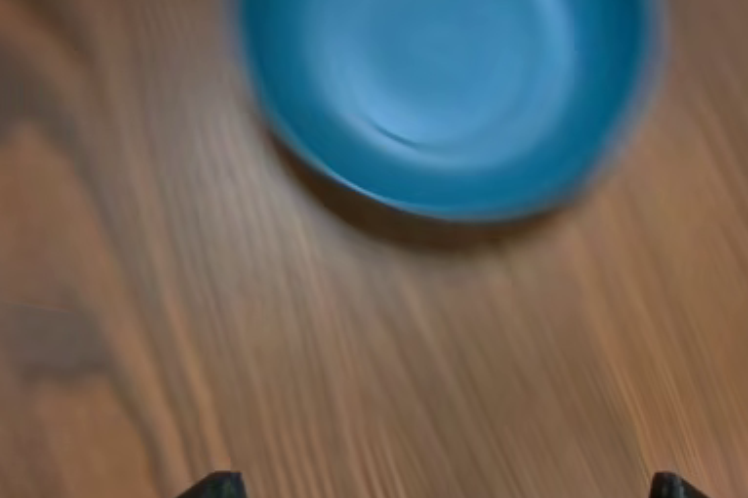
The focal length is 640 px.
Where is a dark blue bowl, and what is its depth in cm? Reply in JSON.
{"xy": [452, 41], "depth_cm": 34.1}
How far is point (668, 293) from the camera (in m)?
0.352
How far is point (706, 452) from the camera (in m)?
0.348
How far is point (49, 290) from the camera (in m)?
0.304
